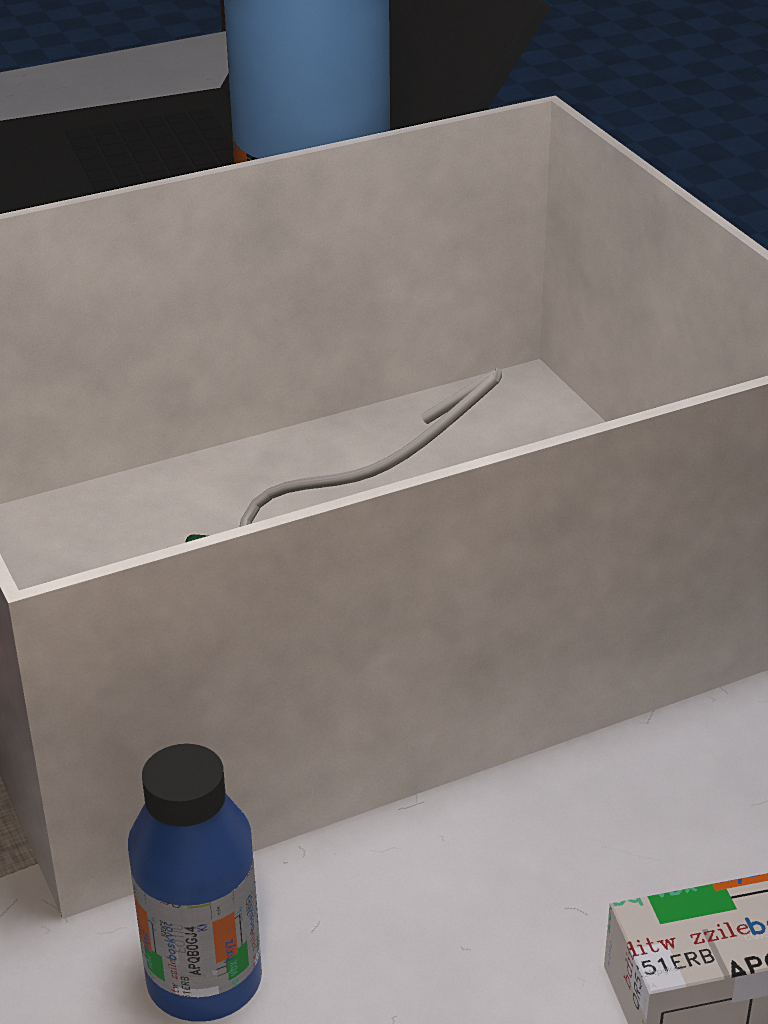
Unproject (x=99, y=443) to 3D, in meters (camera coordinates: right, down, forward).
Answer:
(-0.156, -0.038, 1.002)

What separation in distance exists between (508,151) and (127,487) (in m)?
0.282

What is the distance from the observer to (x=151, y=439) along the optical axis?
3.332 feet

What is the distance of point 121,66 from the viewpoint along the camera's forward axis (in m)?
1.488

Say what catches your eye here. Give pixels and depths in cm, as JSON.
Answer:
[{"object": "bottle", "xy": [194, 888], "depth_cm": 67.5}]

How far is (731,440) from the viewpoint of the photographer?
0.784 metres

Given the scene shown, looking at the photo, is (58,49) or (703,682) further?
(58,49)

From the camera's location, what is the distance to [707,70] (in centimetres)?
328.9

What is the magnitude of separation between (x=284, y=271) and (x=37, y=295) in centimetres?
13.8

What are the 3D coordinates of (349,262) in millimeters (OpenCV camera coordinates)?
(-19, -138, 1010)

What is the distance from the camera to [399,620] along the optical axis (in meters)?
0.754

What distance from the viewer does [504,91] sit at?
10.579 feet

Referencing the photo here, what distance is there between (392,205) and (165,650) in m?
0.380

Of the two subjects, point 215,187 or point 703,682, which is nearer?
point 703,682

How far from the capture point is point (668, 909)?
71.3cm

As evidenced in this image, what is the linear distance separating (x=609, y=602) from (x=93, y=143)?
2.274 feet

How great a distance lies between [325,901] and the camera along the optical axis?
76.9 centimetres

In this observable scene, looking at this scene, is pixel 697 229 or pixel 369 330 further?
pixel 369 330
